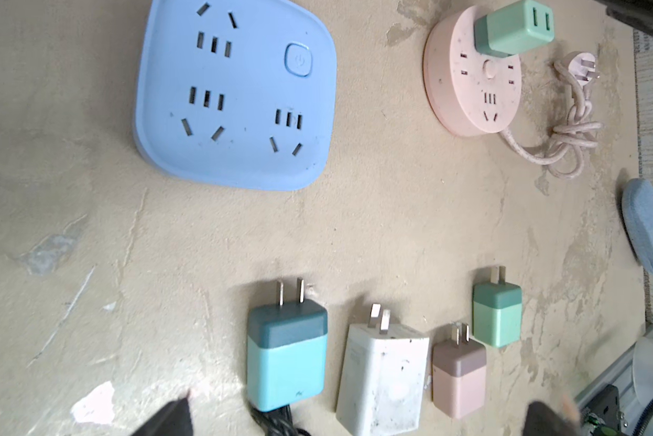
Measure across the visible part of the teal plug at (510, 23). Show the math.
True size ≈ 3.7 cm
Endpoints: (504, 7), (523, 52)
Size in the image = √((523 - 504)² + (52 - 7)²) = 49 px
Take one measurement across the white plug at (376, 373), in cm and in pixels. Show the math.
True size ≈ 5.8 cm
Endpoints: (342, 368), (424, 380)
Size in the image = √((424 - 342)² + (380 - 368)²) = 83 px
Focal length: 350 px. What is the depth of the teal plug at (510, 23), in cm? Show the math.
Distance from the camera = focal length · true size / size in the image = 350 · 3.7 / 49 = 26.4 cm
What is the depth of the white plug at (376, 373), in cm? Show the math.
Distance from the camera = focal length · true size / size in the image = 350 · 5.8 / 83 = 24.5 cm
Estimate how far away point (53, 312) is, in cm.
15.5
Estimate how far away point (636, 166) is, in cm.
57.0
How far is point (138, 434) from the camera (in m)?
0.08
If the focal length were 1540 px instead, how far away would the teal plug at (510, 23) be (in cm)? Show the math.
Distance from the camera = focal length · true size / size in the image = 1540 · 3.7 / 49 = 116.3 cm
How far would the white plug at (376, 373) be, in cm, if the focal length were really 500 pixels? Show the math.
Distance from the camera = focal length · true size / size in the image = 500 · 5.8 / 83 = 34.9 cm
